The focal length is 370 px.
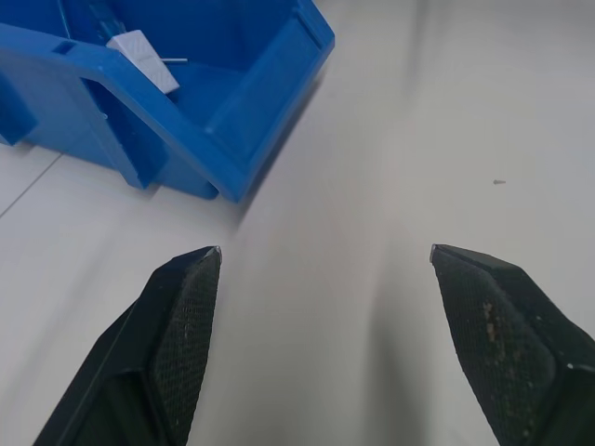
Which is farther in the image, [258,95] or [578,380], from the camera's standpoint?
[258,95]

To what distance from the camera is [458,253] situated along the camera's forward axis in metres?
0.089

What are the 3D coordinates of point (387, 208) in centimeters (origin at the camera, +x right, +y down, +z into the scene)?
(4.2, -0.7, 17.1)

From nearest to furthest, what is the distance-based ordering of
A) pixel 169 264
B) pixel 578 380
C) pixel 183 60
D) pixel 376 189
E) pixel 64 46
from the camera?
pixel 578 380
pixel 169 264
pixel 64 46
pixel 376 189
pixel 183 60

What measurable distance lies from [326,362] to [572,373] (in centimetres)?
8.8

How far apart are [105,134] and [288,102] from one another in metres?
0.084

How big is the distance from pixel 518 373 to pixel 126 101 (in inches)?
5.31

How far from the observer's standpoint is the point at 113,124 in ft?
0.481

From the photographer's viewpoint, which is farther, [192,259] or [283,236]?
[283,236]

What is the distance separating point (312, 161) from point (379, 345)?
3.91 inches

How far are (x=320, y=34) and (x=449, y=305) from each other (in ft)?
0.551

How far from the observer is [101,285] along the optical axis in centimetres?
16.0

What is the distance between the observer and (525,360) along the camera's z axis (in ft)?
0.206

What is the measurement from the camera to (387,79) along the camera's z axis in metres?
0.226

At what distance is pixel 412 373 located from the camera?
0.129m

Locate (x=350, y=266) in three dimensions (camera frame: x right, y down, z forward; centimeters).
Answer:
(2.2, 1.8, 15.5)

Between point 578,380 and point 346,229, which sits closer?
point 578,380

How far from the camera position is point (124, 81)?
12.2 centimetres

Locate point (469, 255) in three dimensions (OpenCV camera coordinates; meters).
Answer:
(0.041, 0.007, 0.087)

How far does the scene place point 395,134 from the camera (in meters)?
0.199

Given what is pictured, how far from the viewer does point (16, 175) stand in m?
0.206

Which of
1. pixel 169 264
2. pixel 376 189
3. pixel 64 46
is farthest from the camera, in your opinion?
pixel 376 189

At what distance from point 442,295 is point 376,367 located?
0.049m
